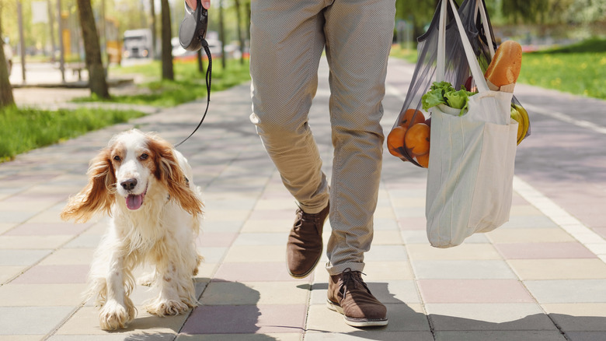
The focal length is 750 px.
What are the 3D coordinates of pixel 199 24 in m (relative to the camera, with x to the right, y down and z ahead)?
(-0.47, -0.65, 3.37)

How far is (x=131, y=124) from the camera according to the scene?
476 inches

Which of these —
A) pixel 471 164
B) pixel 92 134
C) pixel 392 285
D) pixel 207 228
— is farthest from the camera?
pixel 92 134

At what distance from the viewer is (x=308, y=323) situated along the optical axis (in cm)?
332

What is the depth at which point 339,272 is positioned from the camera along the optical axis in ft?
11.2

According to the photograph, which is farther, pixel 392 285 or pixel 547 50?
pixel 547 50

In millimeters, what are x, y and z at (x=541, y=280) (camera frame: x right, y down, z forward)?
(1229, 568, 3873)

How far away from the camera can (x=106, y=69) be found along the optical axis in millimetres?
26516

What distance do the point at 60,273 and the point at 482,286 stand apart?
2307 mm

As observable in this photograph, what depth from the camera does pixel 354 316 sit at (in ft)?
10.6

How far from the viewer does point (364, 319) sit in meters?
3.20

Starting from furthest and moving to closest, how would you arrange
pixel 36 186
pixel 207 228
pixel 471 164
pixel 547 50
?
pixel 547 50
pixel 36 186
pixel 207 228
pixel 471 164

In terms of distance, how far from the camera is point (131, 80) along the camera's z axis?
2495 cm

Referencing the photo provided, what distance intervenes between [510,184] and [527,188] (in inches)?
134

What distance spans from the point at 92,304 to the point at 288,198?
278cm

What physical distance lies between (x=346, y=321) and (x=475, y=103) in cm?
109

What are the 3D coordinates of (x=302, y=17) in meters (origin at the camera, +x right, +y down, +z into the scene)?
(0.00, -0.66, 3.25)

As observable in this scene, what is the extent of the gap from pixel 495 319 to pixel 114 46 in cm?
3838

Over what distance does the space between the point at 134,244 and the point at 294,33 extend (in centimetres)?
122

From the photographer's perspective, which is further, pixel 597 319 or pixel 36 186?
pixel 36 186

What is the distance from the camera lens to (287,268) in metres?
4.03

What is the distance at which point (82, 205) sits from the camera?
3.47 metres

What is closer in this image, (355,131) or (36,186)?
(355,131)
